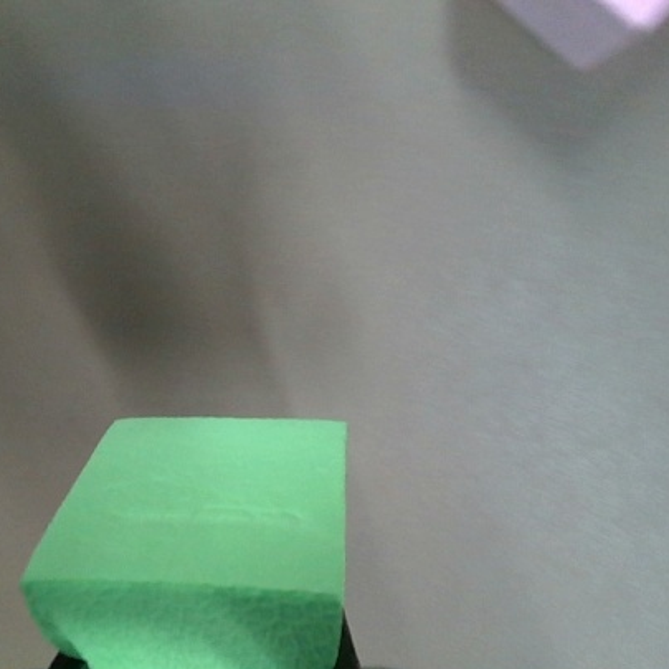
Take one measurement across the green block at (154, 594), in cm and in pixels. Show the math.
True span: about 5.6 cm
Edges: (23, 590), (342, 602)
Span in the image = sqrt((342 - 23)^2 + (602 - 590)^2) = 319 px
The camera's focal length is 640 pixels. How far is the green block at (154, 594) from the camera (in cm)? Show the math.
Distance = focal length * true span / span in the image = 640 * 5.6 / 319 = 11.2 cm
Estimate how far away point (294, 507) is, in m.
0.124
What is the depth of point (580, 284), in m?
0.237
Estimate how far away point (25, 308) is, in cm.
28.1
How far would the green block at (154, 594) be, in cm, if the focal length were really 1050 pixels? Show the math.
Distance = focal length * true span / span in the image = 1050 * 5.6 / 319 = 18.4 cm
